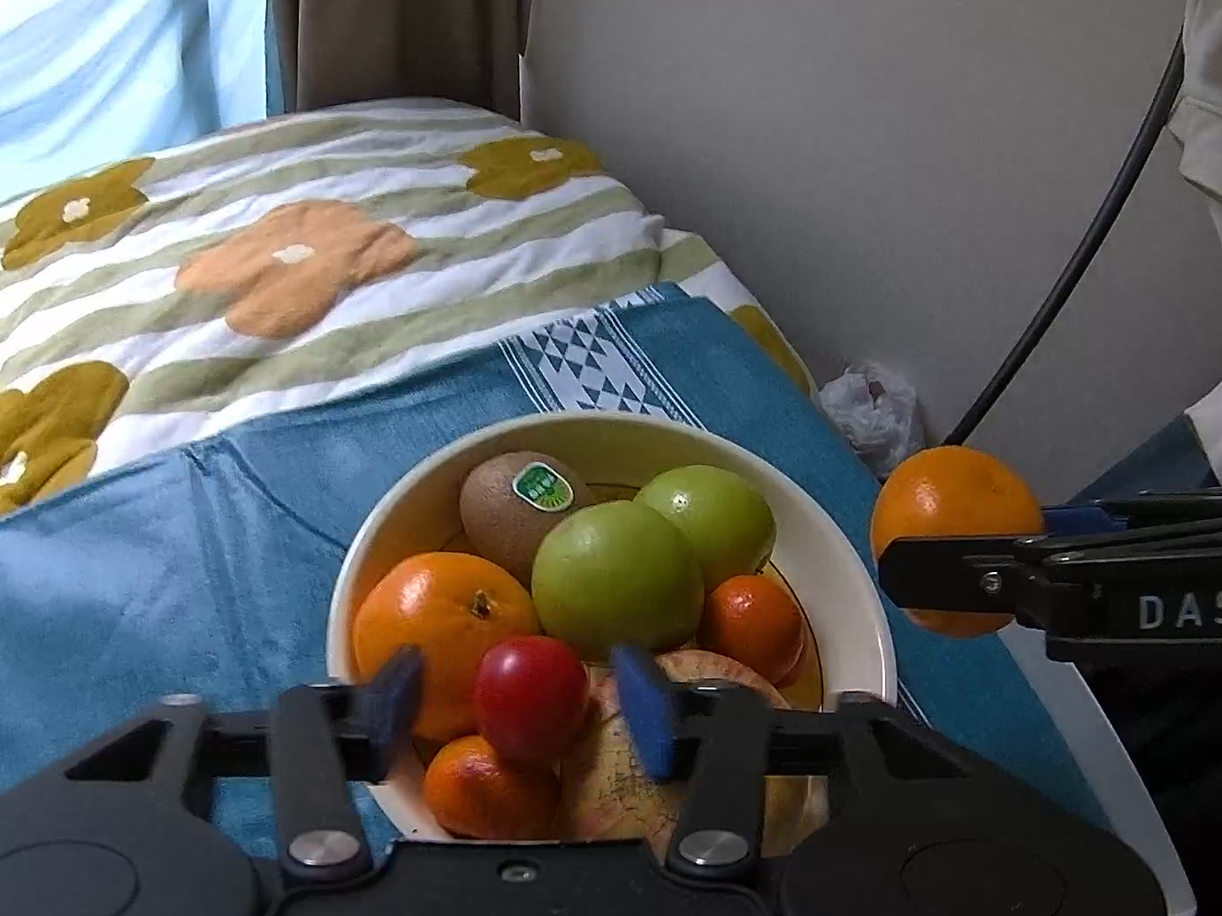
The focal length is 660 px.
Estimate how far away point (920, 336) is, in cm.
70.9
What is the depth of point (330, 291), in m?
0.692
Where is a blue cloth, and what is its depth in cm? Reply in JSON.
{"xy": [95, 33], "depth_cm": 85.8}
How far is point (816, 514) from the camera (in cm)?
25.3
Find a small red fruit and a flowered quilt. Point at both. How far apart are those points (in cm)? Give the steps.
Small red fruit: at (532, 683), depth: about 16.4 cm
Flowered quilt: at (144, 304), depth: about 64.9 cm
Offset in the image plane: about 52.0 cm
Depth offset = 64.9 - 16.4 = 48.5 cm
Total distance = sqrt(offset in the image plane^2 + depth offset^2) = sqrt(52.0^2 + 48.5^2) = 71.1 cm
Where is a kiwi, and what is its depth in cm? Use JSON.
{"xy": [508, 528], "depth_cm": 23.2}
